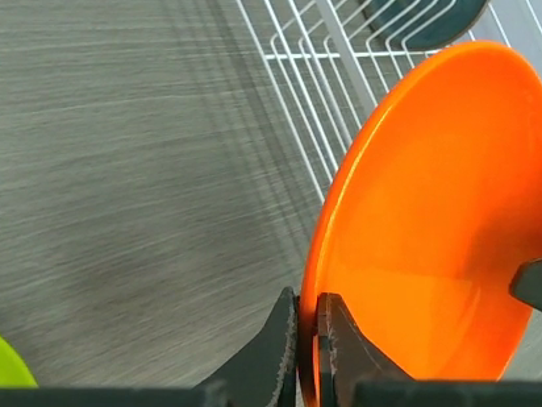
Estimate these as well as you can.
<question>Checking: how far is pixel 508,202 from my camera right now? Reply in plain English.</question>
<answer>8.1 inches from the camera.</answer>
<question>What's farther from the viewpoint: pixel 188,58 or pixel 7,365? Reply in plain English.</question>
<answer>Farther: pixel 188,58</answer>
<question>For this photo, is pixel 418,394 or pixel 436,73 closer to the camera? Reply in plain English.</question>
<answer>Pixel 418,394 sits closer.</answer>
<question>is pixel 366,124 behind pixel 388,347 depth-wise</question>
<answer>No.</answer>
